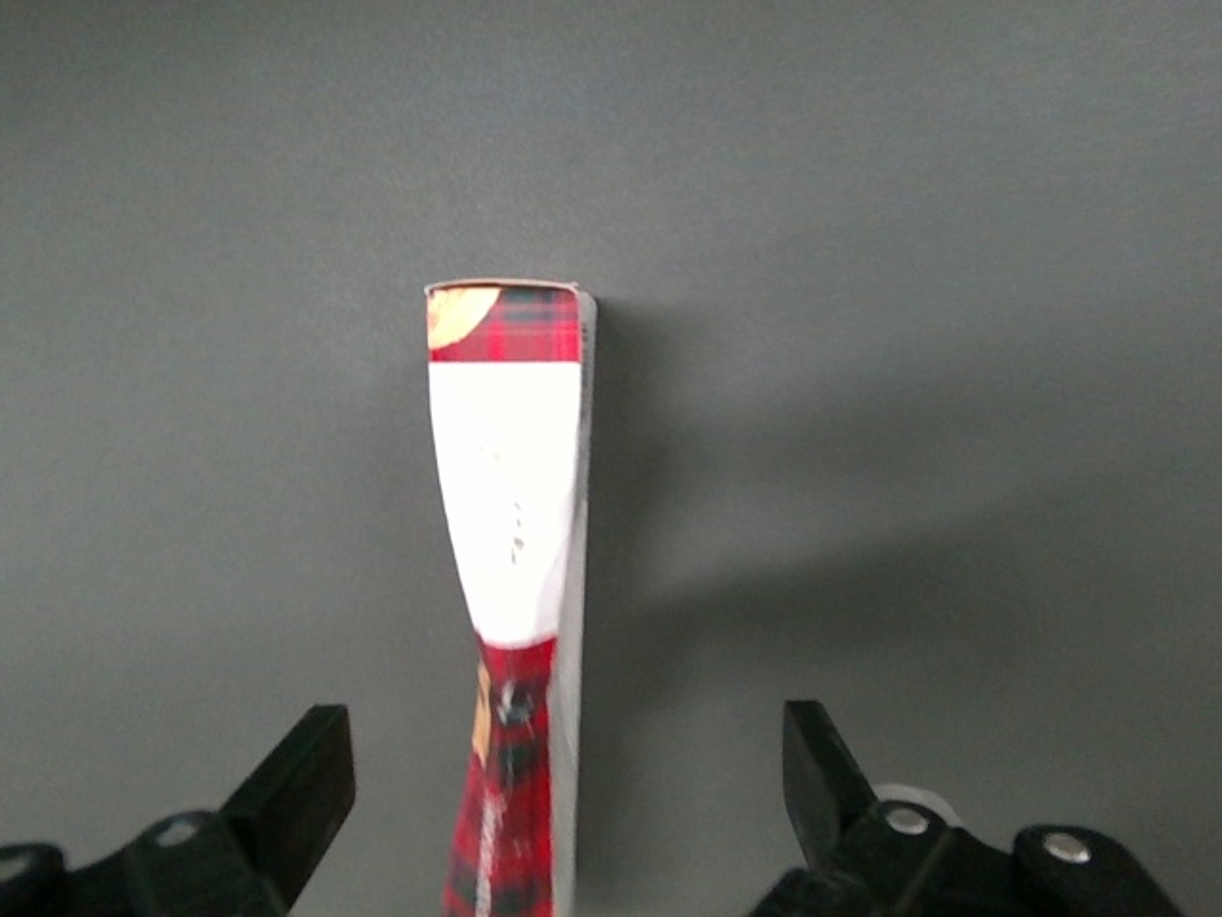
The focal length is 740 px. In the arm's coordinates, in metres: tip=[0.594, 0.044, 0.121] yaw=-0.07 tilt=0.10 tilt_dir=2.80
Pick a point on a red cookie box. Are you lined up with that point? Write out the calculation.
Red cookie box: at (512, 595)
Where the gripper would land: (611, 566)
Offset right in the image ≈ -0.015 m
Offset up in the image ≈ 0.018 m (measured in the arm's xy plane; from this camera angle, the point appears below the landing spot)
Image right, in the arm's axes = (cos(yaw), sin(yaw)) = (cos(-0.07), sin(-0.07)) = (0.998, -0.070)
Image up, in the arm's axes = (-sin(yaw), cos(yaw)) = (0.070, 0.998)
Move = offset right × image right + offset up × image up = -0.015 × (0.998, -0.070) + 0.018 × (0.070, 0.998) = (-0.014, 0.019) m
Goal = tip + move = (0.594, 0.044) + (-0.014, 0.019) = (0.580, 0.063) m
Length of the move = √((-0.014)² + 0.019²) = 0.024 m
Lined up (within 0.02 m)? 0.024 ≥ 0.02, so no
